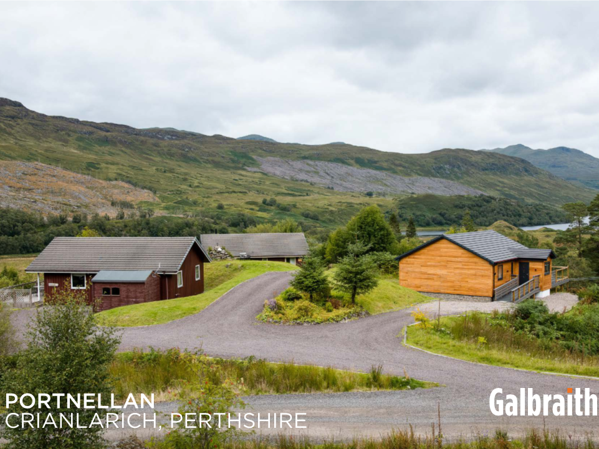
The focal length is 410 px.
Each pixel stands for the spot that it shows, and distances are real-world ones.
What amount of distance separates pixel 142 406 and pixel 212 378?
7.70 ft

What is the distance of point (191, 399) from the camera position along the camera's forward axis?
26.1ft

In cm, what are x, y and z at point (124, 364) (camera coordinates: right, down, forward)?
(-628, 506, 1487)

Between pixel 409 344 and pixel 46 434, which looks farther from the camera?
pixel 409 344

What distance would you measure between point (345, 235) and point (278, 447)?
4153 centimetres

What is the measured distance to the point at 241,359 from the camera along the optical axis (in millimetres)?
15002

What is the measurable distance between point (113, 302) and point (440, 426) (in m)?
24.8

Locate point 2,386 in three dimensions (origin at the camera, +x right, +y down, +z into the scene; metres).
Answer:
(-5.35, 2.93, 7.45)

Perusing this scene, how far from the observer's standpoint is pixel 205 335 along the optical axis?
19258 millimetres

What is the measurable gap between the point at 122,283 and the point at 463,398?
2384 cm

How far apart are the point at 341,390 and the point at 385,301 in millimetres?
14453

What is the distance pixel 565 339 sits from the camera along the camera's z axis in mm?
18423

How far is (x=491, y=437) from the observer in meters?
8.98

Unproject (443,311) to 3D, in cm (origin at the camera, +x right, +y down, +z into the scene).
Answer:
(858, 518, 2457)

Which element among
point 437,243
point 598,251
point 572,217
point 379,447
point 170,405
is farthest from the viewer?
point 572,217

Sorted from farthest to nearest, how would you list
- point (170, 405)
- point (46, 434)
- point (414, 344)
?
point (414, 344) → point (170, 405) → point (46, 434)

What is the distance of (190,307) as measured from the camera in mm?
24716

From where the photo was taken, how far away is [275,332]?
65.3 ft

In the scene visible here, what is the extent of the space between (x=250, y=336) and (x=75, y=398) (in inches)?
478

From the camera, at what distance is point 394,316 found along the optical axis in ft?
75.8

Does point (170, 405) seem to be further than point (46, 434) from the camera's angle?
Yes

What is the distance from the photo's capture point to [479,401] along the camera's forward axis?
11.0 meters

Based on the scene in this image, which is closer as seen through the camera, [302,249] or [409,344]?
[409,344]
